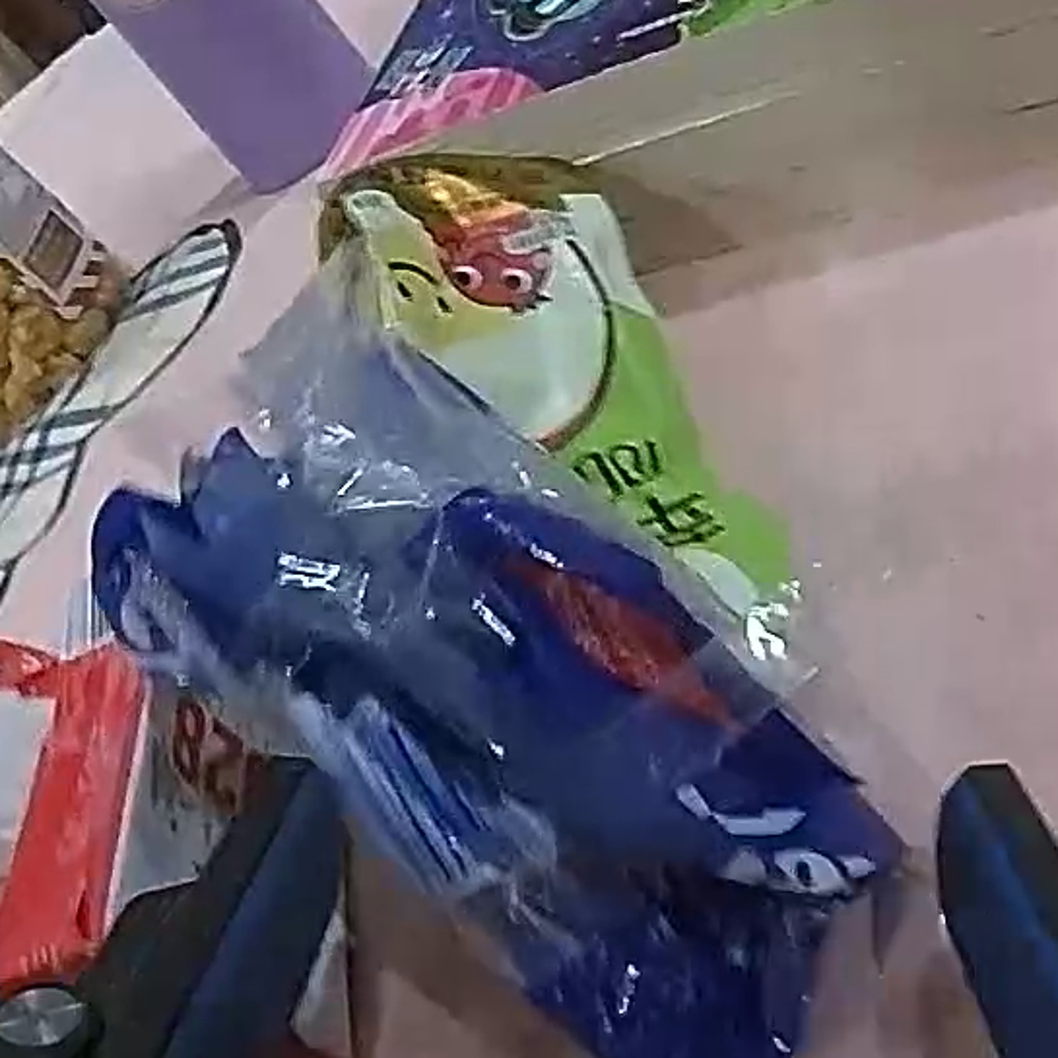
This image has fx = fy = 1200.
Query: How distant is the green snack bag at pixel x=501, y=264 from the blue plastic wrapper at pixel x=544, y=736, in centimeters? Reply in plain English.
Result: The blue plastic wrapper at pixel x=544, y=736 and the green snack bag at pixel x=501, y=264 sit about 10 centimeters from each other.
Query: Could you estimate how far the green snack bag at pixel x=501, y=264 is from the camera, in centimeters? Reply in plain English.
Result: The depth of the green snack bag at pixel x=501, y=264 is 20 centimeters.
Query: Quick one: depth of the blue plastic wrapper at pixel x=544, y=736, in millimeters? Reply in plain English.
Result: The camera sees the blue plastic wrapper at pixel x=544, y=736 at a depth of 114 millimeters.
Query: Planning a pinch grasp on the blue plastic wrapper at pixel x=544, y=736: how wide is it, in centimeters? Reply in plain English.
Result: The width across the blue plastic wrapper at pixel x=544, y=736 works out to 4 centimeters.
